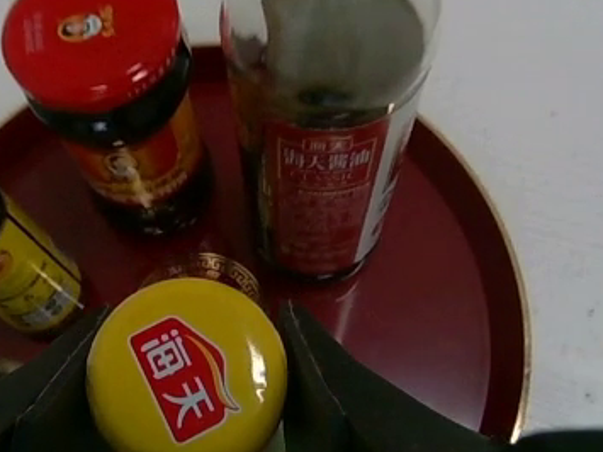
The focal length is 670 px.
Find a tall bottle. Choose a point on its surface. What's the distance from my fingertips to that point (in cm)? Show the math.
Where the fingertips would meet: pixel (199, 318), depth ≈ 14.9 cm
Tall bottle: pixel (330, 9), depth ≈ 17.2 cm
Ahead = object depth − fingertip depth = 17.2 − 14.9 = 2.3 cm
Right of the fingertips ≈ 3.3 cm
Down from the fingertips ≈ -7.7 cm
Total distance = √(ahead² + right² + down²) = √(2.3² + 3.3² + (-7.7)²) = 8.7 cm
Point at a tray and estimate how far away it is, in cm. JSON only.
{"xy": [432, 315], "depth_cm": 32.2}
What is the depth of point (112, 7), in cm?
24.2
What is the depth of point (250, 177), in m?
0.255
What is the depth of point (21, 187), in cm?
37.1
